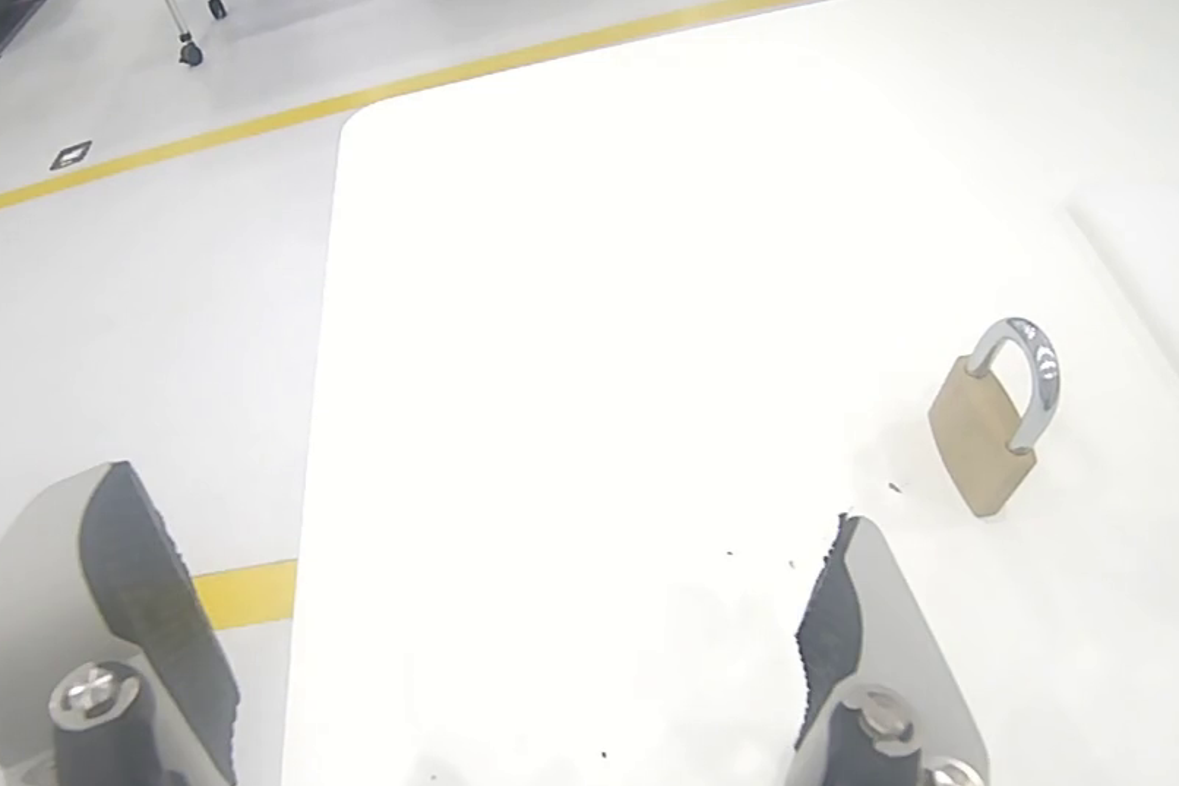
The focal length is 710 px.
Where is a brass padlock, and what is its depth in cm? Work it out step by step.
Pixel: (985, 442)
Edge pixels: (943, 386), (1037, 436)
Apparent size = √((1037 − 943)² + (436 − 386)²) = 106 px
Physical size ≈ 3.4 cm
Distance from the camera = focal length × physical size ÷ apparent size = 710 × 3.4 ÷ 106 = 22.8 cm
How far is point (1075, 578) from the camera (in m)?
0.213
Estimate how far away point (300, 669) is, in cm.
24.5
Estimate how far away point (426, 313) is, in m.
0.327
